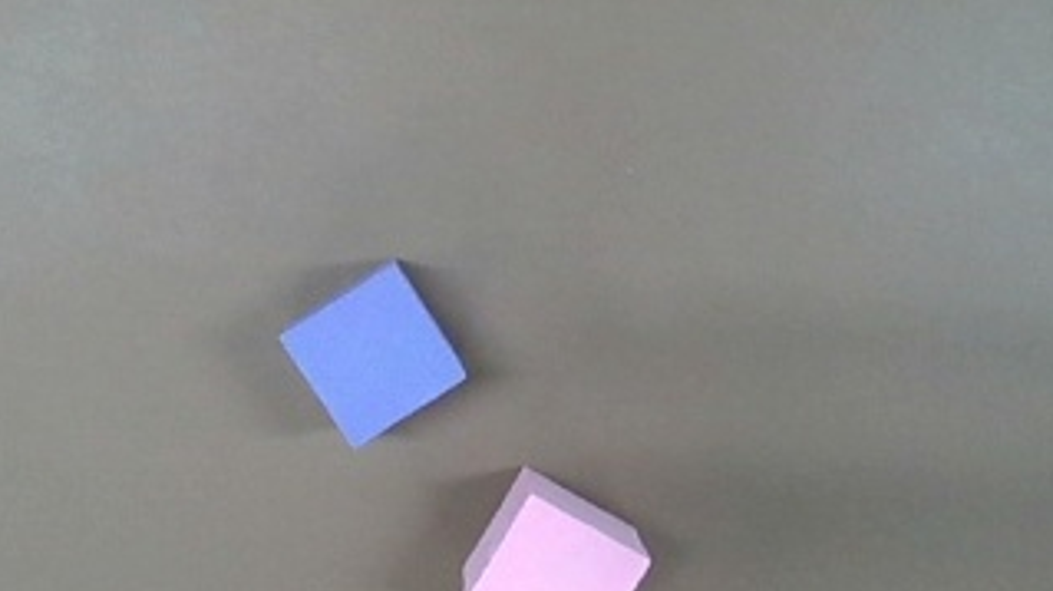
If things can only be pushed leftward in the camera's view, which of the purple cube seen at x=559, y=566 or the light blue cube seen at x=368, y=351 should be pushed to widen the gap between them?
=> The light blue cube
In pixel coordinates, is x of the light blue cube seen at x=368, y=351 minus x of the purple cube seen at x=559, y=566 negative or positive?
=> Negative
